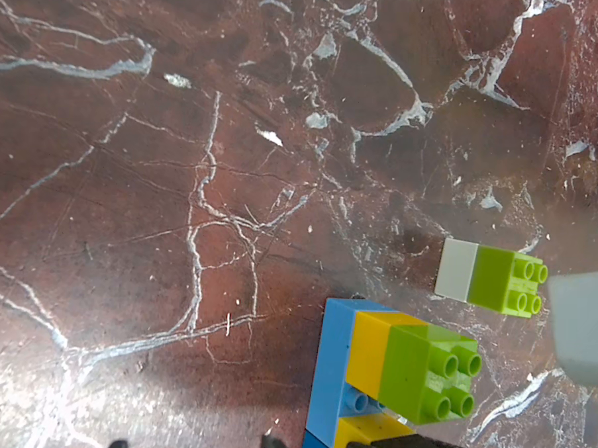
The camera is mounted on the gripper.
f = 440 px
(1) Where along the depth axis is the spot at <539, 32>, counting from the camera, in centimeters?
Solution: 33.2 cm.
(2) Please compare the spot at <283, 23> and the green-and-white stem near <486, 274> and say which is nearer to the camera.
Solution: The spot at <283, 23>.
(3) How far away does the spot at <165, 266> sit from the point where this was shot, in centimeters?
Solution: 17.0 cm.
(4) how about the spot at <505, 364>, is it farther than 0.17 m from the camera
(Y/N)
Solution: Y.
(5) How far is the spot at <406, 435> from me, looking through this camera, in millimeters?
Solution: 231 mm.
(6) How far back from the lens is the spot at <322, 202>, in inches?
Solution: 8.8 in.
